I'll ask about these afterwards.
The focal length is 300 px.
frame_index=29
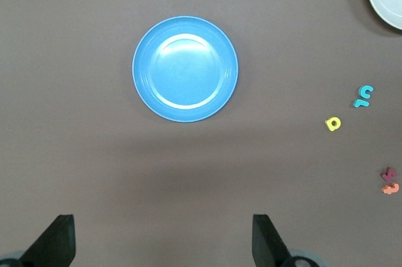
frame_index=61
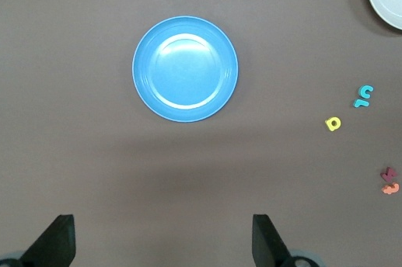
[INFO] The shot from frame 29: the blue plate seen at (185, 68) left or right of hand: Right
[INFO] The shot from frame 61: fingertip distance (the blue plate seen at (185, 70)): 17 inches
